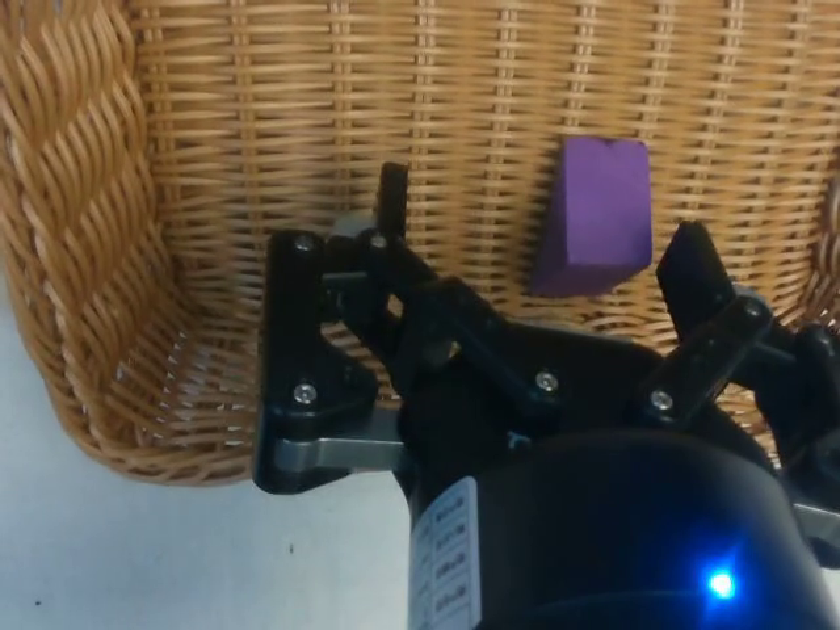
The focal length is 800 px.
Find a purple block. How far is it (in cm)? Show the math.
Position in the image: (599, 235)
Edges: (591, 138), (591, 294)
Size in pixels = 294 - 138 = 156 px
True size ≈ 5.4 cm
Depth = focal length * true size / size in pixels = 800 * 5.4 / 156 = 27.7 cm
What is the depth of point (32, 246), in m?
0.208
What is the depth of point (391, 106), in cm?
24.9
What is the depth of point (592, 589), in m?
0.101
